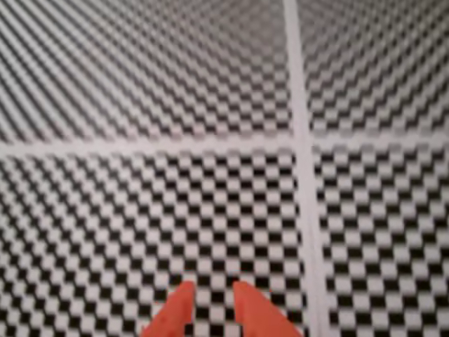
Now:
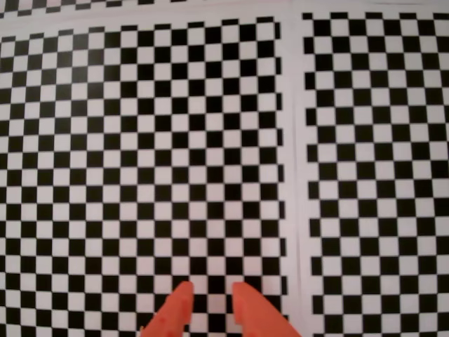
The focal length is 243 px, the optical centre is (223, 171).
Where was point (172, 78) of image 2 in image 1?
[215, 190]
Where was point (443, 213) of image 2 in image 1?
[440, 308]
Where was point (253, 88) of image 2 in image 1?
[276, 199]
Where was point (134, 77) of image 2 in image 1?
[187, 189]
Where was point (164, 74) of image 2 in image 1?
[209, 187]
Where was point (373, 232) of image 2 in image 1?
[383, 326]
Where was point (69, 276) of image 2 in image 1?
out of view
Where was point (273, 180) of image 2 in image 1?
[296, 276]
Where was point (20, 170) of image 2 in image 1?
[92, 259]
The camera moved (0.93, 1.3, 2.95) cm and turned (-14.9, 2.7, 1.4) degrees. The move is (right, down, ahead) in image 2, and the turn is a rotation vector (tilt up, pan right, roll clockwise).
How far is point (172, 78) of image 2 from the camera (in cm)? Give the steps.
In image 1: (215, 190)
Lens distortion: small
Corrected for the turn = (215, 190) rotated by (14.9, -2.7, -1.4) degrees = (203, 127)
Disparity in y = 127 - 78 = 49 px
Pixels from centre = 127 - 171 = -44 px
Depth = (focal length * move down - pixels from centre * move ahead) / disparity = (243 * 1.3 - (-44) * 2.95) / 49 = (315.9 - (-129.8)) / 49 = 445.7 / 49 = 9.1 cm
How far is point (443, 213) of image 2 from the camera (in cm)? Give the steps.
In image 1: (440, 308)
Lens distortion: too large to triangulate
Depth ≈ 8.6 cm
